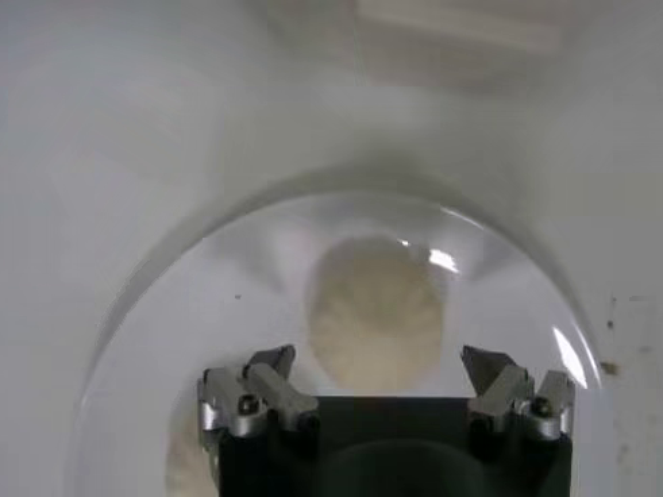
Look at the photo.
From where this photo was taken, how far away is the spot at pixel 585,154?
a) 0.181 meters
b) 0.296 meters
b

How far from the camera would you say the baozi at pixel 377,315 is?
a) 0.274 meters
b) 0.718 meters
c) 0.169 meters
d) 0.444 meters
a

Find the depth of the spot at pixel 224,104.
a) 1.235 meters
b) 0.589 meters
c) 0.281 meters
c

